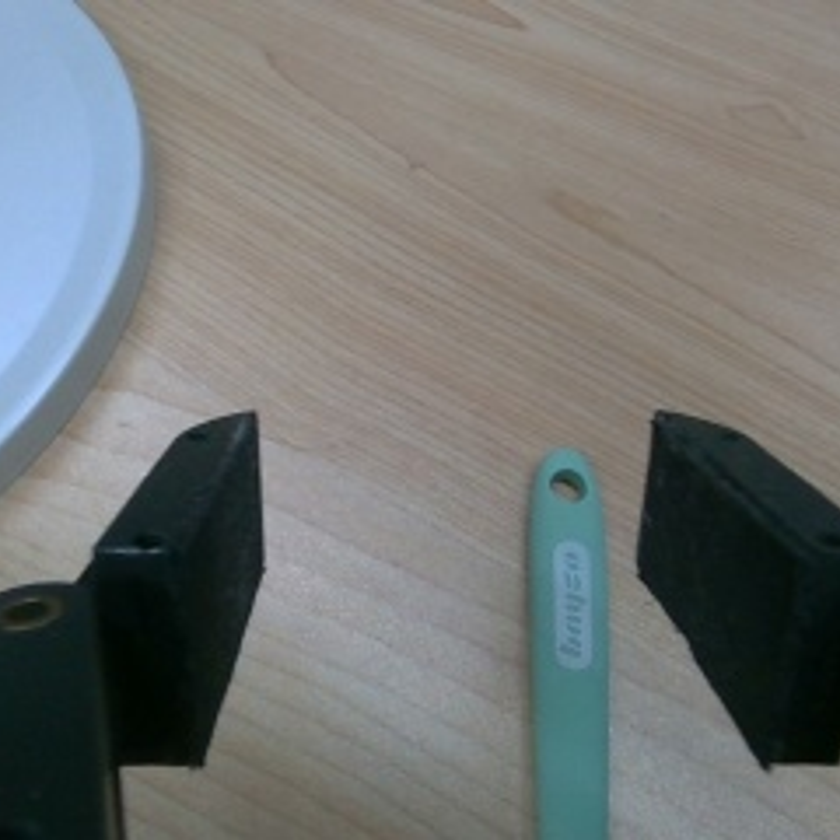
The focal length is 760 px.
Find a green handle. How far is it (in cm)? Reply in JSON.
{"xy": [568, 551], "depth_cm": 15.1}
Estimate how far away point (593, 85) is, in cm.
21.2
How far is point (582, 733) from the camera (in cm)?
13.8
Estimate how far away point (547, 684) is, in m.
0.141
